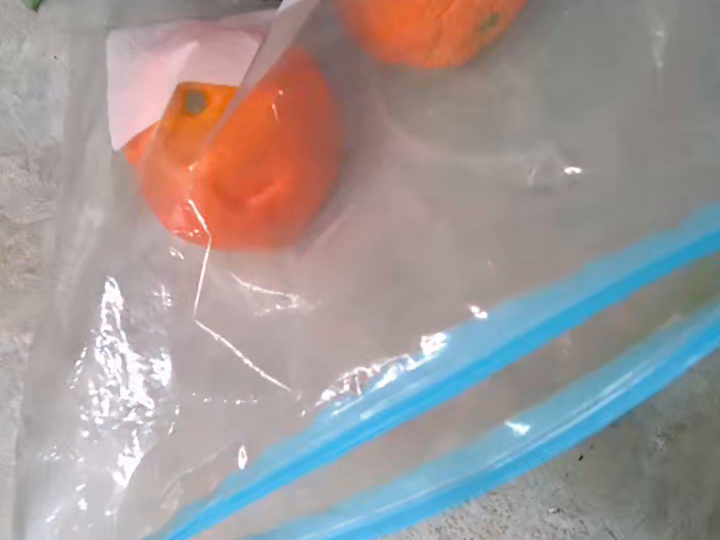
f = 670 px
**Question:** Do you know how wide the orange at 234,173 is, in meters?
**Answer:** 0.071 m

